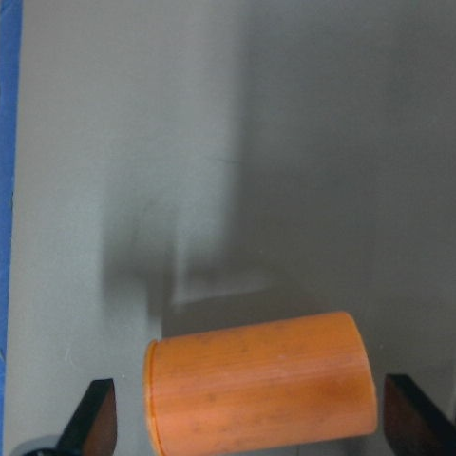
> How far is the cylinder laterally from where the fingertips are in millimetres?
5 to the right
